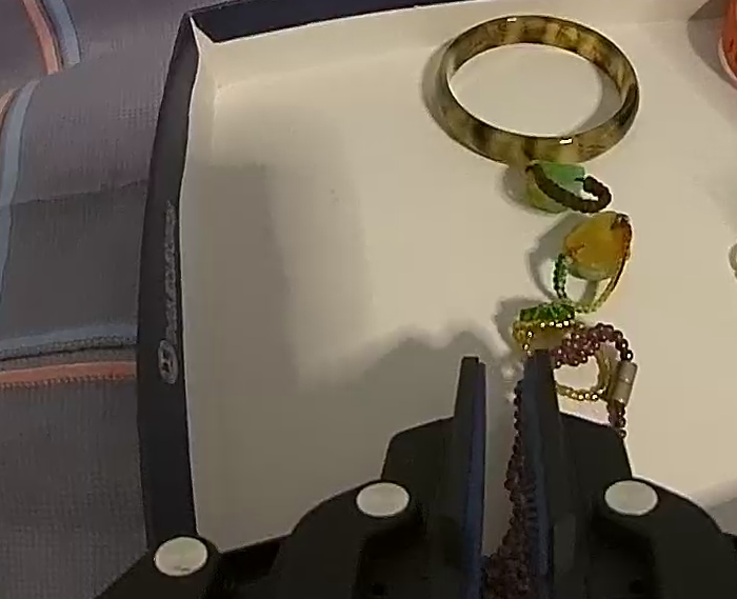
<question>So how far away from us is point (x=315, y=152) in this picture?</question>
<answer>around 18.5 cm</answer>
<question>Identify the one closer to the camera: point (x=399, y=595) or point (x=569, y=64).</question>
<answer>point (x=399, y=595)</answer>
<question>I'd like to know how much farther point (x=695, y=497) is than point (x=600, y=580) from where the camera is.</question>
<answer>around 5.4 cm</answer>
